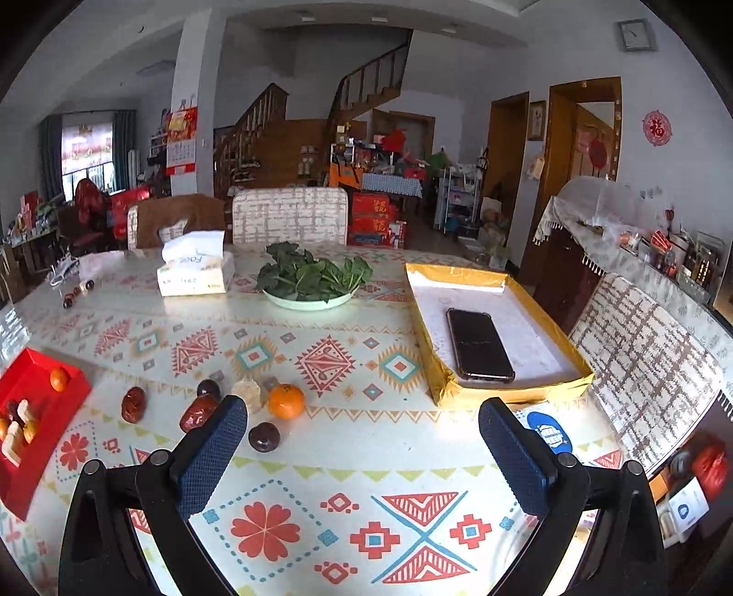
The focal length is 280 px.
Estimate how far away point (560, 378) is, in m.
0.318
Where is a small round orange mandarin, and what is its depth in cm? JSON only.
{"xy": [285, 401], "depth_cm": 24.8}
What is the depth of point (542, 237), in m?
1.484
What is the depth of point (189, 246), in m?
0.436
